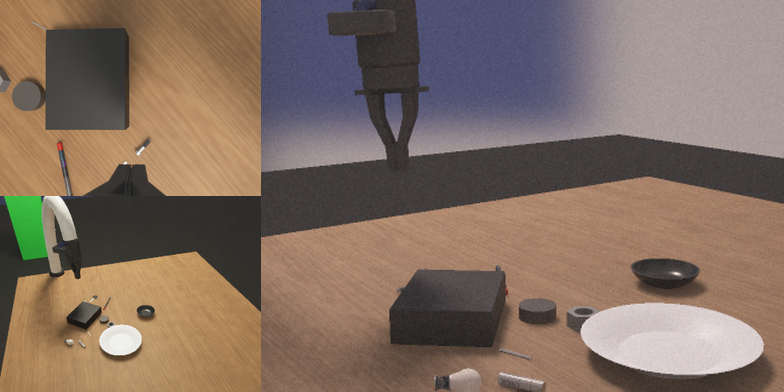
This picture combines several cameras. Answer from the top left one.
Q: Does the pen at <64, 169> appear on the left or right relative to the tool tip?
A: Left.
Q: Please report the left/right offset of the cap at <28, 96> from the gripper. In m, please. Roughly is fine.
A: Left by 0.16 metres.
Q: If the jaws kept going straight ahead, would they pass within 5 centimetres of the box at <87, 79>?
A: No.
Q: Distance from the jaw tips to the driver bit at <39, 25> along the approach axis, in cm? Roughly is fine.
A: Roughly 16 centimetres.
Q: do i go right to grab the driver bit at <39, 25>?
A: No.
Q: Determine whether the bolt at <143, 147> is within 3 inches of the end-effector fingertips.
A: No.
